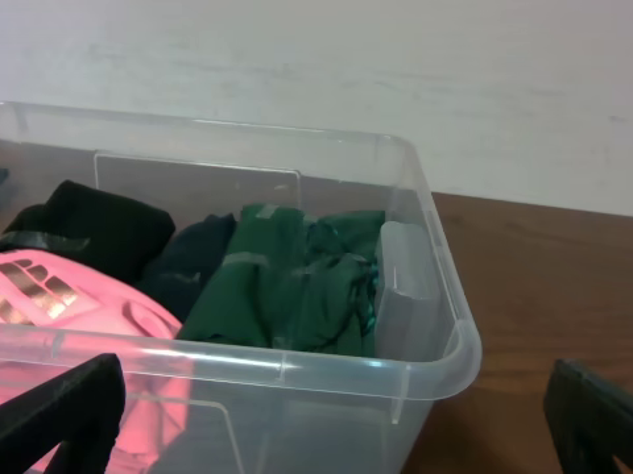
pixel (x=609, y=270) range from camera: 45.3cm
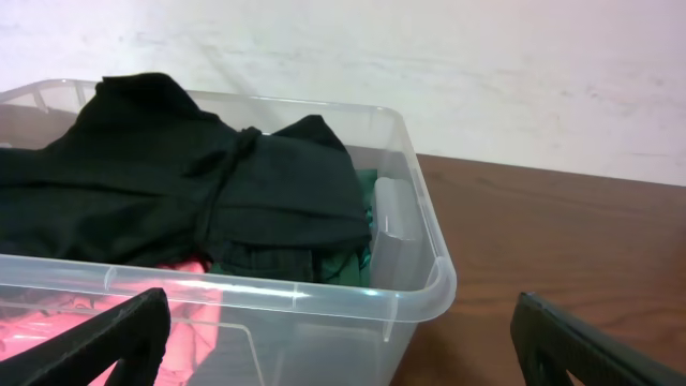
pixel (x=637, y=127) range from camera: 54.8cm
